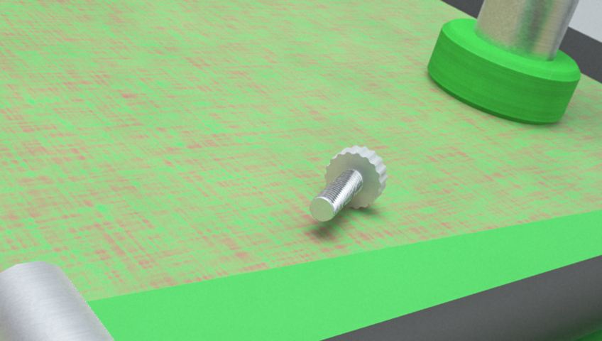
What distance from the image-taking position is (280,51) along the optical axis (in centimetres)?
48.6

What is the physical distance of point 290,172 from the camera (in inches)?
13.74

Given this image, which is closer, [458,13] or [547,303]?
[547,303]

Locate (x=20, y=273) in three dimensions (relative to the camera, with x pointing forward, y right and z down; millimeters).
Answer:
(199, -67, 25)

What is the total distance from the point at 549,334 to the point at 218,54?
256 millimetres

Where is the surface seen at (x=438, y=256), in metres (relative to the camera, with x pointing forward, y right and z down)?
(0.320, 0.053, 0.033)

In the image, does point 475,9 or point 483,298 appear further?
point 475,9

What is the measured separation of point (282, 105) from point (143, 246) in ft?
0.520

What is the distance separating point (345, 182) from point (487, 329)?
95 millimetres

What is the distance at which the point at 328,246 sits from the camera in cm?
30.4

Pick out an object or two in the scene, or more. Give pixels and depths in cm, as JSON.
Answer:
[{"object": "bolt", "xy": [350, 182], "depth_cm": 31.9}]

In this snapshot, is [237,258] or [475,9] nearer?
[237,258]

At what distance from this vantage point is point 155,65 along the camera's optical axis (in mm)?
412

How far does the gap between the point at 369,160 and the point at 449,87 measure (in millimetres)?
189

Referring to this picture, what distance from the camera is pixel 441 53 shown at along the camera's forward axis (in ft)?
1.657

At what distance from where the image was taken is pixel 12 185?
28.1 centimetres

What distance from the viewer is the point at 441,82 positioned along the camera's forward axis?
1.653 ft

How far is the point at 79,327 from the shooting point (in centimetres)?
18.8
